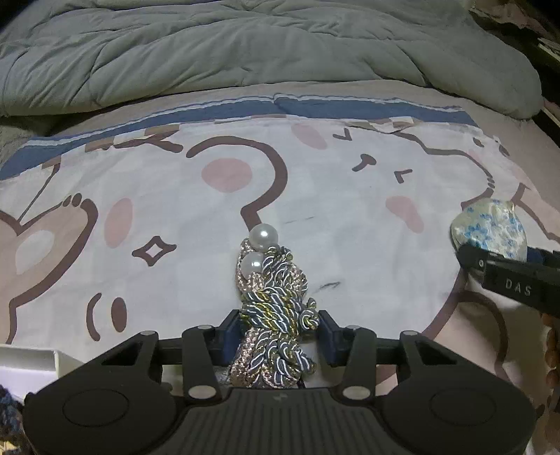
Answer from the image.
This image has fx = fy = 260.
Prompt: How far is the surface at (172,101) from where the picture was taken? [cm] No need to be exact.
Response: 34 cm from the camera.

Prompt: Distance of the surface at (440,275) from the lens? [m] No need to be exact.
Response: 0.19 m from the camera.

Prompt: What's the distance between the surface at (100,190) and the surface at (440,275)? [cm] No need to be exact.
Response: Best guess: 32 cm.

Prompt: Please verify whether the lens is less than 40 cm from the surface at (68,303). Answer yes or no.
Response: yes

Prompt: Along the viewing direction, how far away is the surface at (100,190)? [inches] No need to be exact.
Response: 8 in, roughly.

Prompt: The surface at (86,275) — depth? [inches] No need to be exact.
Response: Looks like 7 in.

